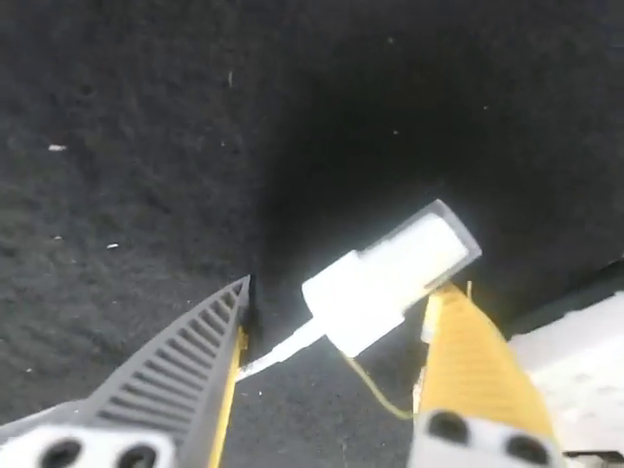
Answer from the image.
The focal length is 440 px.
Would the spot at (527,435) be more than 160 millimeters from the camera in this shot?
no
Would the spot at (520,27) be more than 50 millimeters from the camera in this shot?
yes
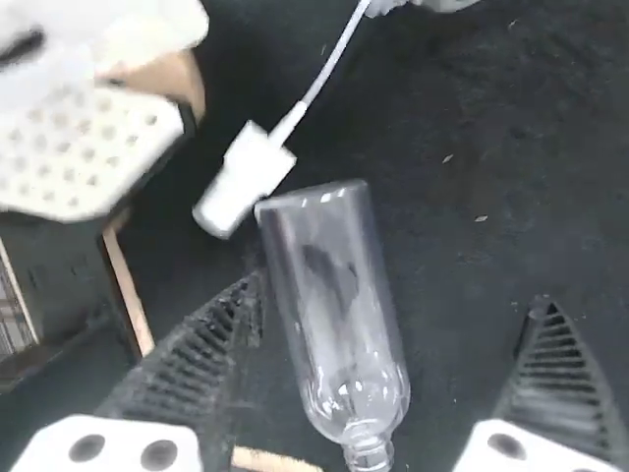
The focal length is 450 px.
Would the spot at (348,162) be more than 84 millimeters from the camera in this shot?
yes
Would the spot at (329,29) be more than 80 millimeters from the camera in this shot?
yes
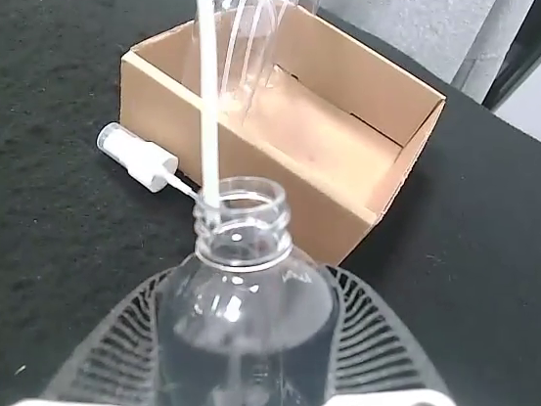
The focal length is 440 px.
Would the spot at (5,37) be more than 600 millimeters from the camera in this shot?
no
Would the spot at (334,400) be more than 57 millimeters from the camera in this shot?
yes
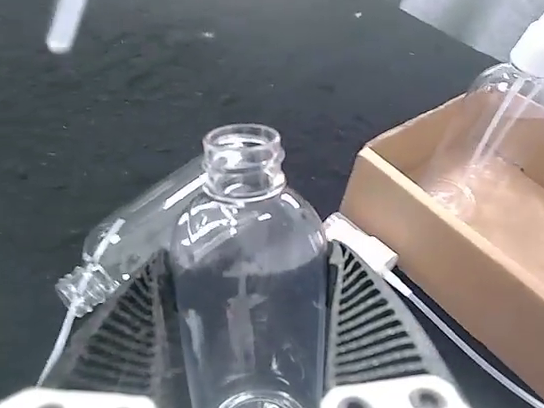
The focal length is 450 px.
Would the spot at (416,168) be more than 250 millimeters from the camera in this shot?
yes
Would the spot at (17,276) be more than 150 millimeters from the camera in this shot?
yes
